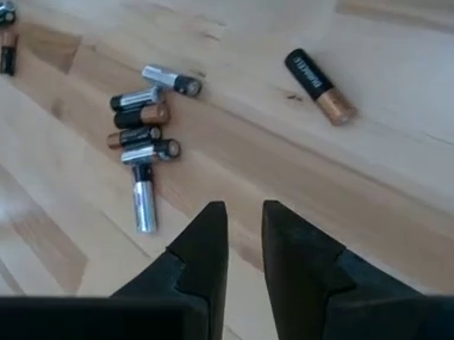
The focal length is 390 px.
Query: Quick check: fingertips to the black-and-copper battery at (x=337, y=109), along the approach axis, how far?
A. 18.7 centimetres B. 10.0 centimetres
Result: B
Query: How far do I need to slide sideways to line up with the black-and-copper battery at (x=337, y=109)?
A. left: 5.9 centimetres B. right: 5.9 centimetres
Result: B
